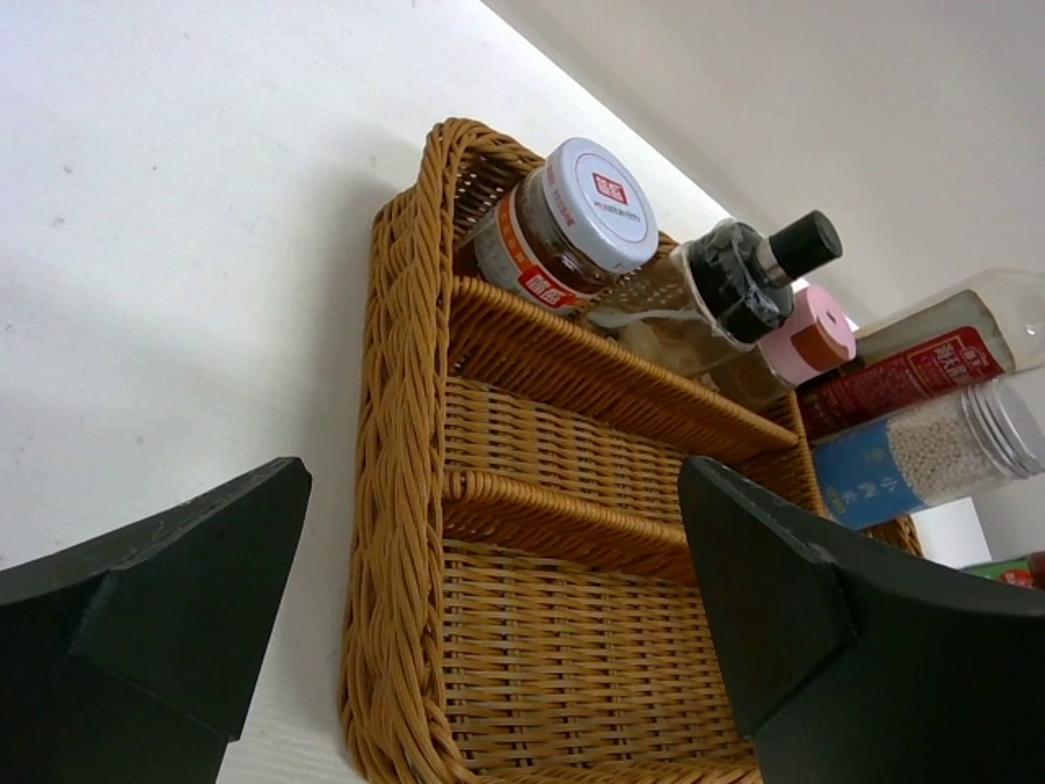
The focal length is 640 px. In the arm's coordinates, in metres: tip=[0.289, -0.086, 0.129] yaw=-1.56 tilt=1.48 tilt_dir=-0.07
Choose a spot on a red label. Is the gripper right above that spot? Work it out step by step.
Red label: pixel (956, 360)
Going straight down, the gripper lands at: (296, 585)
Error right in the image ≈ 0.312 m
Error up in the image ≈ 0.153 m
Image right, in the arm's axes = (cos(yaw), sin(yaw)) = (cos(-1.56), sin(-1.56)) = (0.011, -1.000)
Image up, in the arm's axes = (-sin(yaw), cos(yaw)) = (1.000, 0.011)
Move = error right * image right + error up * image up = 0.312 * (0.011, -1.000) + 0.153 * (1.000, 0.011) = (0.156, -0.310) m
Target = tip + move = (0.289, -0.086) + (0.156, -0.310) = (0.445, -0.396) m
Length of the move = sqrt(0.156^2 + (-0.310)^2) = 0.347 m
Lined up (within 0.02 m)? 0.347 >= 0.02, so no
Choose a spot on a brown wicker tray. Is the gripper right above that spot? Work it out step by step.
Brown wicker tray: pixel (528, 641)
Going straight down, the gripper lands at: (296, 585)
Error right in the image ≈ 0.101 m
Error up in the image ≈ -0.007 m
Image right, in the arm's axes = (cos(yaw), sin(yaw)) = (cos(-1.56), sin(-1.56)) = (0.011, -1.000)
Image up, in the arm's axes = (-sin(yaw), cos(yaw)) = (1.000, 0.011)
Move = error right * image right + error up * image up = 0.101 * (0.011, -1.000) + (-0.007) * (1.000, 0.011) = (-0.006, -0.101) m
Target = tip + move = (0.289, -0.086) + (-0.006, -0.101) = (0.283, -0.187) m
Length of the move = sqrt((-0.006)^2 + (-0.101)^2) = 0.101 m
Lined up (within 0.02 m)? 0.101 >= 0.02, so no
